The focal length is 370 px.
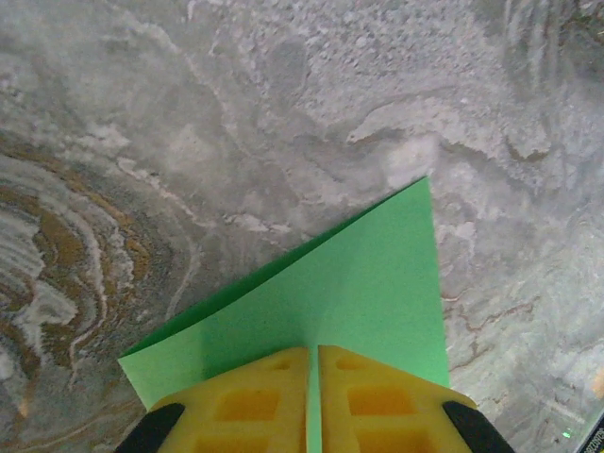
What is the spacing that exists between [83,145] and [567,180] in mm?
209

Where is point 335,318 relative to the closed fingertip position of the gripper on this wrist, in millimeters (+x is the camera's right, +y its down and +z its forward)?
(7, -9, 15)

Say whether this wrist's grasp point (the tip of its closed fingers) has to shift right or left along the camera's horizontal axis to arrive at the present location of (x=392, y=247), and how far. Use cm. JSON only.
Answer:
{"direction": "right", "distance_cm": 2.5}

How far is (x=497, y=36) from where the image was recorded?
12.6cm

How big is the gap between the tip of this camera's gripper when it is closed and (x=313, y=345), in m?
0.012

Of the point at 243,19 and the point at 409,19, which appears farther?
the point at 409,19

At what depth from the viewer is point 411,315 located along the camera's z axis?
0.423 ft

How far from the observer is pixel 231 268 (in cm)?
8.4

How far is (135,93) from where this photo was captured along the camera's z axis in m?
0.066

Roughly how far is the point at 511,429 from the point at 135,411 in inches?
8.57

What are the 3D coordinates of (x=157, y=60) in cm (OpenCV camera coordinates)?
(-2.7, -3.0, 6.7)

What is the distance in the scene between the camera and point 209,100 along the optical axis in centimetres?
7.4

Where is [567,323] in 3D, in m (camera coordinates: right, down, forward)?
(0.163, 0.060, 0.229)

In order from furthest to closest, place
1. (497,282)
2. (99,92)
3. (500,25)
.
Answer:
(497,282)
(500,25)
(99,92)

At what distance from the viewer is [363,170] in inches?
4.01

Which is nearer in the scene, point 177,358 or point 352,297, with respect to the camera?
point 177,358

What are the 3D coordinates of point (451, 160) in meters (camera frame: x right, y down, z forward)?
(0.049, -0.022, 0.124)

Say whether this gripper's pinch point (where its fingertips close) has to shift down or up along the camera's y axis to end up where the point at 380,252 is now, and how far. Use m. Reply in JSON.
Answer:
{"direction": "up", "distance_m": 0.027}

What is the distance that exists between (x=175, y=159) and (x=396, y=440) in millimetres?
63

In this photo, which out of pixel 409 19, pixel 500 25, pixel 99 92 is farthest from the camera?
pixel 500 25

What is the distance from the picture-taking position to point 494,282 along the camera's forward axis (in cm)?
16.0

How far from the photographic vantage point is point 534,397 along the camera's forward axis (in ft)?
0.729

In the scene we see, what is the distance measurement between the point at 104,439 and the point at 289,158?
72 millimetres

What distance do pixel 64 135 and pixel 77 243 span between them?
19mm

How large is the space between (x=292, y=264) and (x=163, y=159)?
1.58 inches

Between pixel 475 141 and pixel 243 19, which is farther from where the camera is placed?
pixel 475 141

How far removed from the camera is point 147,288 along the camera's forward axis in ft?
0.243
